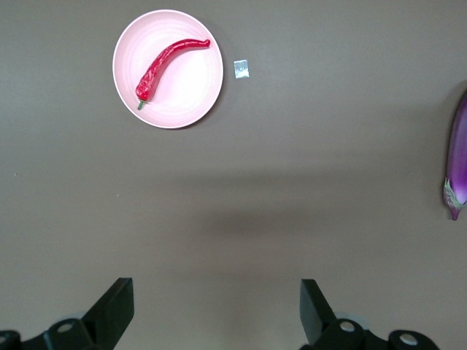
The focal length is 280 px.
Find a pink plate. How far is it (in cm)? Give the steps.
Pixel: (188, 87)
Opposite edges: (112, 68), (222, 68)
Apparent span = 222 - 112 = 110 px
Physical span ≈ 19.8 cm
Depth = focal length × physical span / apparent span = 280 × 19.8 / 110 = 50.4 cm
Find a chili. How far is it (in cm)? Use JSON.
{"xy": [147, 87], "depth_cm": 50.1}
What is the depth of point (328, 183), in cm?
53.3
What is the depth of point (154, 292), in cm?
61.7
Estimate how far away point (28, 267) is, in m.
0.63
